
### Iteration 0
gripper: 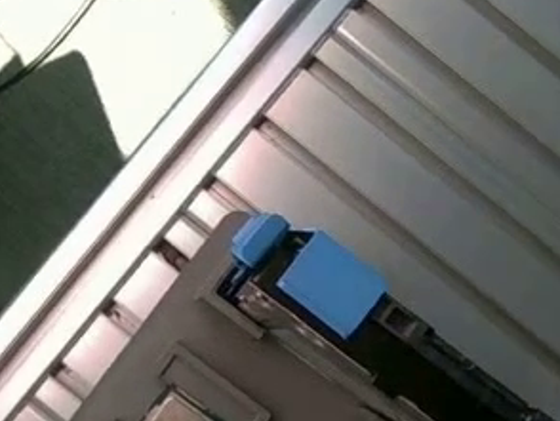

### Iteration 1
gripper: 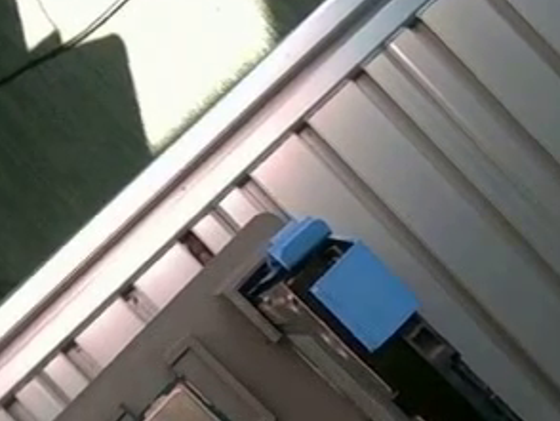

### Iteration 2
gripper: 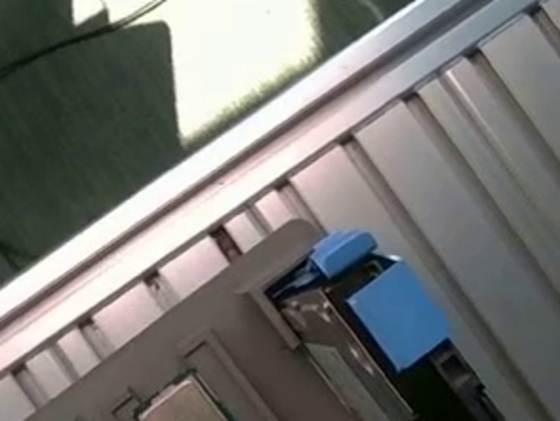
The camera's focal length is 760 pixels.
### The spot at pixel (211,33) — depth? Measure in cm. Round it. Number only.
126

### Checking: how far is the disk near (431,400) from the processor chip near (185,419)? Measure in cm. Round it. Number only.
16

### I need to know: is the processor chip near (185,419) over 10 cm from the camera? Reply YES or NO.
YES

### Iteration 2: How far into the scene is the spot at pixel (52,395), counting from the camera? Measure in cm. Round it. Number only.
36

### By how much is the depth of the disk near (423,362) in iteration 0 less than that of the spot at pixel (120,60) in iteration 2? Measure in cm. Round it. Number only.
102

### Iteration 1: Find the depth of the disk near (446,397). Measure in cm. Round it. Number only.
22

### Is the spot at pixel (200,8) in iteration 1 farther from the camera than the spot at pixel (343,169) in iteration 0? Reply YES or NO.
YES

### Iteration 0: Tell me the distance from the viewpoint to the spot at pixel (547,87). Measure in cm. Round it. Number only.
40

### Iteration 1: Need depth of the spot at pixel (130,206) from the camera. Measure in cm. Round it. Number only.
38

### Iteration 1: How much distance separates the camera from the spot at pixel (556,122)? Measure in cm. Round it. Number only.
40

